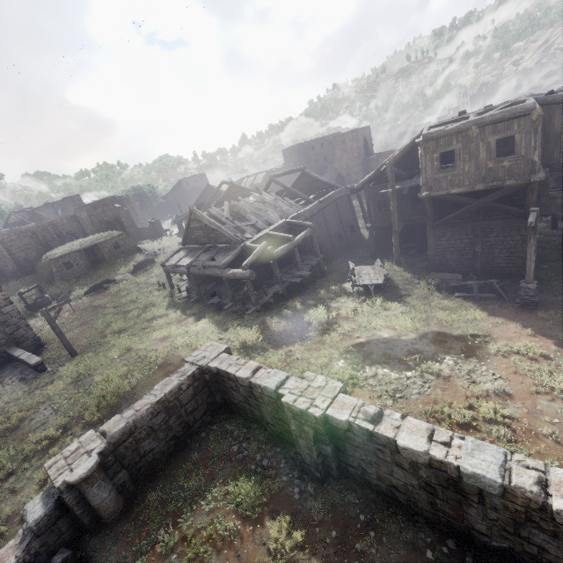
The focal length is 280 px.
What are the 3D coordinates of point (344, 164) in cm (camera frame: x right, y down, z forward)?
(1047, -1956, 4688)

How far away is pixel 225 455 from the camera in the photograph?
362 inches

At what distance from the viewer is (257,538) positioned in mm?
6902

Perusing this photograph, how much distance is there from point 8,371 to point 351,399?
19990 mm

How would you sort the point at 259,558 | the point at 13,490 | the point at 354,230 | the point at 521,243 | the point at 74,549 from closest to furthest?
the point at 259,558, the point at 74,549, the point at 13,490, the point at 521,243, the point at 354,230

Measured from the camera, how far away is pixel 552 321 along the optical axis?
12.2 m

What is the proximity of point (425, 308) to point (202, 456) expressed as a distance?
41.4ft

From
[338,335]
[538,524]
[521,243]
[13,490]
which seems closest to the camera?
[538,524]

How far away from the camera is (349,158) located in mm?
45969

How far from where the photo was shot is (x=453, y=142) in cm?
1409

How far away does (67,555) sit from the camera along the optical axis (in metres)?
7.09

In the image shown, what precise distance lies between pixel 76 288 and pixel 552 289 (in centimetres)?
3671

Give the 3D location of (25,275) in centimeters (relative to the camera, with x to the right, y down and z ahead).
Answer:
(-2989, -67, 3281)

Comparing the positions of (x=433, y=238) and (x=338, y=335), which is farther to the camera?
(x=433, y=238)

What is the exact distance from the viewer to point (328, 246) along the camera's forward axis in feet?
86.0

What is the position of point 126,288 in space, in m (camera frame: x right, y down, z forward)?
(-15.34, 0.65, 27.81)

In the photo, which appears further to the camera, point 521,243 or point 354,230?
point 354,230

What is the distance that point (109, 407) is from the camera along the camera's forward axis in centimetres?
1203

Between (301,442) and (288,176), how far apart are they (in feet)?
180

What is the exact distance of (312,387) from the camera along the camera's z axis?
7891mm

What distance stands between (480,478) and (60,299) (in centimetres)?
3244

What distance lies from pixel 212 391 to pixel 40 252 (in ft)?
124

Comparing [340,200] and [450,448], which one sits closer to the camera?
[450,448]
